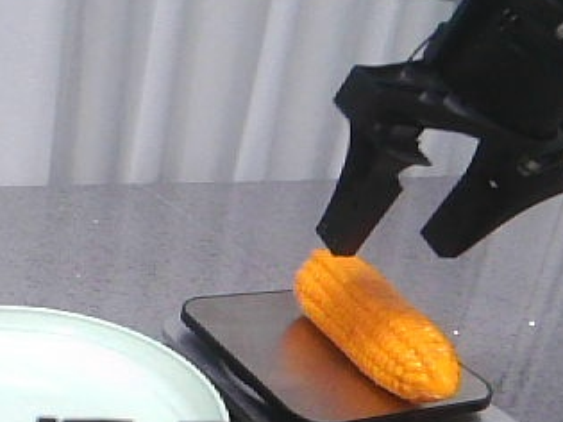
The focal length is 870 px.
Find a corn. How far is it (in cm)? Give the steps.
Pixel: (401, 351)
Edge pixels: (350, 356), (405, 301)
Apparent size = √((405 − 350)² + (356 − 301)²) = 78 px
Physical size ≈ 4.4 cm
Depth = focal length × physical size / apparent size = 870 × 4.4 / 78 = 49.1 cm
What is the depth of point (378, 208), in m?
0.419
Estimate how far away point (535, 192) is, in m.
0.394
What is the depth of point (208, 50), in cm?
83.2
